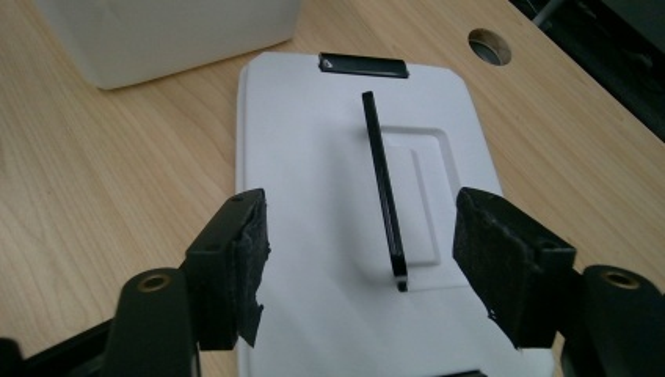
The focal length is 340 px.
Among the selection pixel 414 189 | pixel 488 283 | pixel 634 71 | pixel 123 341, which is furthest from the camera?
pixel 634 71

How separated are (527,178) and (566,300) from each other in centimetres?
24.6

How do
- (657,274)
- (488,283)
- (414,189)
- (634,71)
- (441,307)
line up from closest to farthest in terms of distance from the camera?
1. (488,283)
2. (441,307)
3. (414,189)
4. (657,274)
5. (634,71)

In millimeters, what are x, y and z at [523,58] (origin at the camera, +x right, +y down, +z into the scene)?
(196, -133, 348)

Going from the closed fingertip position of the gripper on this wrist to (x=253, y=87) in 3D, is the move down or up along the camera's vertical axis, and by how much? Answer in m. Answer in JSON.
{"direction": "up", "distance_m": 0.073}

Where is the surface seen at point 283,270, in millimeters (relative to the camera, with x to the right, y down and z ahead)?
(-26, 44, 181)

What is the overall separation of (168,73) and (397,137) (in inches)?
6.62

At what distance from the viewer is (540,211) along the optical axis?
27.3 cm

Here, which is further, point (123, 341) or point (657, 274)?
point (657, 274)

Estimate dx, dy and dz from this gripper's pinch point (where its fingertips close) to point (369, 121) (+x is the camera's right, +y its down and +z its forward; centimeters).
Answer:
(1.3, -4.5, 8.4)

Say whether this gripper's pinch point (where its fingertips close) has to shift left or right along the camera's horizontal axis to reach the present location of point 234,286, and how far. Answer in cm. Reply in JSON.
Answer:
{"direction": "left", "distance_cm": 3.0}

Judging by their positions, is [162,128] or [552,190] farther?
[552,190]

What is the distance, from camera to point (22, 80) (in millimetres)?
217

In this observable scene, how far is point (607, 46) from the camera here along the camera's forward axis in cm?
157.4

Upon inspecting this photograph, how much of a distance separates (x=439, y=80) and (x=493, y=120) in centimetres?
7.3

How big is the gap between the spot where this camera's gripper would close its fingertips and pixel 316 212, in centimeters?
8.8

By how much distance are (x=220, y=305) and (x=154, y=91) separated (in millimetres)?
215

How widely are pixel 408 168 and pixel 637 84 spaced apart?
187.5 cm

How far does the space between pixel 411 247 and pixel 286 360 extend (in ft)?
0.309

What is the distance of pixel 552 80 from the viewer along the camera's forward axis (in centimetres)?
34.5

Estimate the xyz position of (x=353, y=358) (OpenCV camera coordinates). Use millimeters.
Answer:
(11, 86, 170)

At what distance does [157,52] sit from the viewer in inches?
8.65

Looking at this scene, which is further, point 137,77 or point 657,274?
point 657,274

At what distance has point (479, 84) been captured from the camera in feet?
1.041

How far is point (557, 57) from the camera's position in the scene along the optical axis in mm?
364

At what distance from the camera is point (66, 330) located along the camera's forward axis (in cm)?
17.1

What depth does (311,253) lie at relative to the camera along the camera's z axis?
0.188 m
